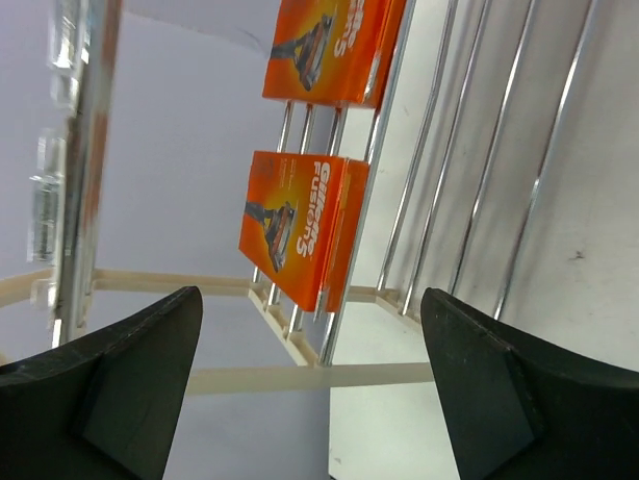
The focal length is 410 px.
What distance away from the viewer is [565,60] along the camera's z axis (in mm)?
352

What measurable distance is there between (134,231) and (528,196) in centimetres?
50.8

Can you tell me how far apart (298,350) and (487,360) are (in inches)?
9.48

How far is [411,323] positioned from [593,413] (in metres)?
0.405

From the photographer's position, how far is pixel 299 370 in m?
0.281

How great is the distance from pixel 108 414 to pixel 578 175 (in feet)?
1.200

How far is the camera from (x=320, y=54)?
0.284m

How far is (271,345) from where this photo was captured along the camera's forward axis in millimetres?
658

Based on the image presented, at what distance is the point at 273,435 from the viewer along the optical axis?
25.09 inches

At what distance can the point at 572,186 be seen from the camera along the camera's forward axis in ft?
1.101

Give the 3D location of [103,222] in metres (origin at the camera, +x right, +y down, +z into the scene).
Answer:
(-0.306, -0.025, 0.572)

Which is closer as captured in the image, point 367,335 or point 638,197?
point 638,197

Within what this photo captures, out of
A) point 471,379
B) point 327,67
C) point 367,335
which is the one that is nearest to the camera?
point 471,379

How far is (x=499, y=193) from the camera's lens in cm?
39.9

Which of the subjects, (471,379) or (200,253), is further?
(200,253)

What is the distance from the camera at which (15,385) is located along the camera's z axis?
5.9 cm

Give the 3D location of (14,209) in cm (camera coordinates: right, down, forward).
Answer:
(-40.2, -4.0, 52.5)

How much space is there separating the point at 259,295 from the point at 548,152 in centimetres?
29.8

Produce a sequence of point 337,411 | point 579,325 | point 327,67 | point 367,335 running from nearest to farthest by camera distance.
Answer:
point 327,67, point 579,325, point 367,335, point 337,411

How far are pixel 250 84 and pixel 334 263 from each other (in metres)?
0.559

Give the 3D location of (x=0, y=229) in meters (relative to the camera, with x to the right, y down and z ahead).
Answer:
(-0.412, -0.013, 0.516)

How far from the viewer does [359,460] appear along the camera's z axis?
1.818ft

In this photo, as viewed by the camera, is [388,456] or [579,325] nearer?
[579,325]
